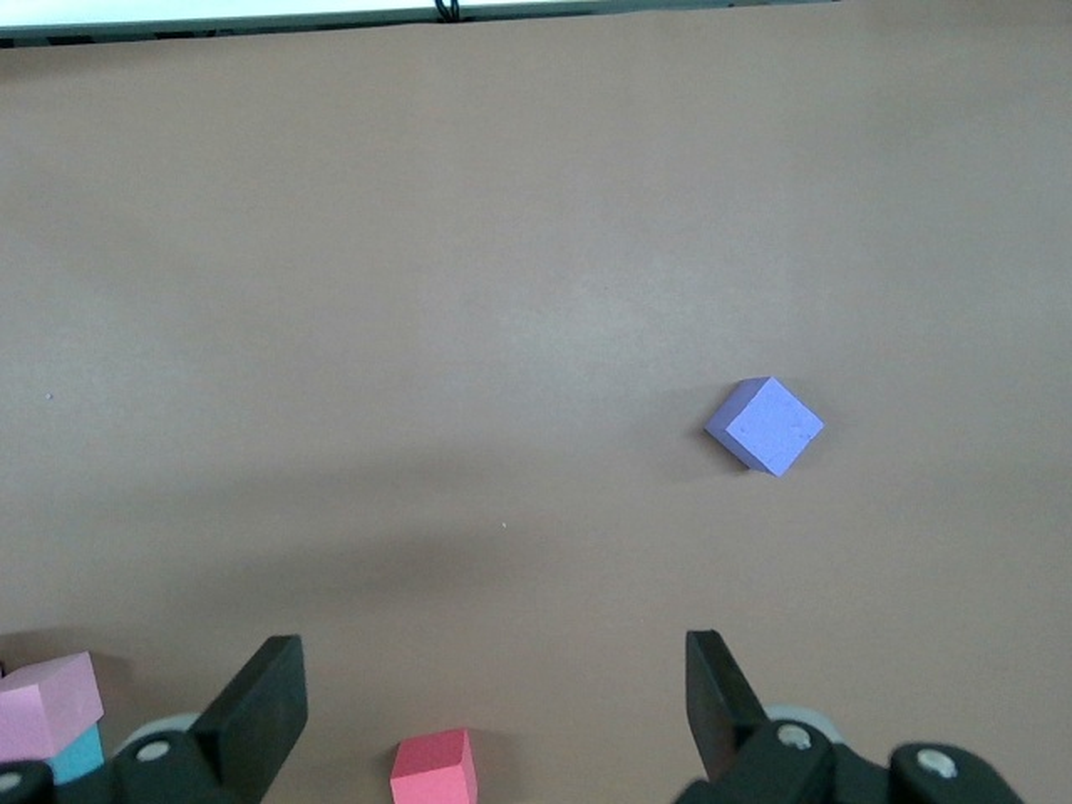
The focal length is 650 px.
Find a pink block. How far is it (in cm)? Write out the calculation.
Position in the image: (51, 699)
Opposite edges: (34, 664), (56, 754)
Size in the image = √((56 − 34)² + (754 − 664)²) = 93 px
Actual size ≈ 7.9 cm
Depth = focal length × actual size ÷ size in the image = 650 × 7.9 ÷ 93 = 55.2 cm
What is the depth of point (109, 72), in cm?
56.3
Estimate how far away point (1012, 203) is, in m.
0.590
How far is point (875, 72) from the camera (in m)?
0.584
